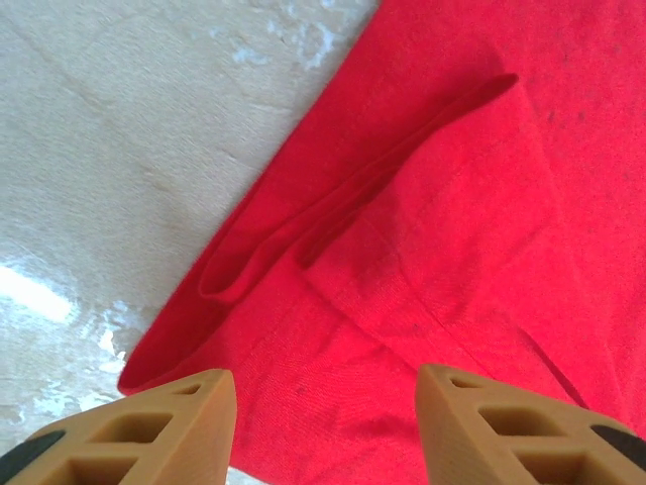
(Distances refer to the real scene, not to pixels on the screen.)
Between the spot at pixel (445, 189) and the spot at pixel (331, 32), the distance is 6.4 cm.
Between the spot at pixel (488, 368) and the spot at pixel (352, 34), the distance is 14.1 cm.
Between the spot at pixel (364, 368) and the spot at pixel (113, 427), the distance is 9.2 cm.
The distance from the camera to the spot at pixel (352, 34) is 11.2 cm.
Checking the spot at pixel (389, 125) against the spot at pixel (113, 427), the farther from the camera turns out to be the spot at pixel (389, 125).
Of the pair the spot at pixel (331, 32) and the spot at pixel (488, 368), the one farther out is the spot at pixel (488, 368).
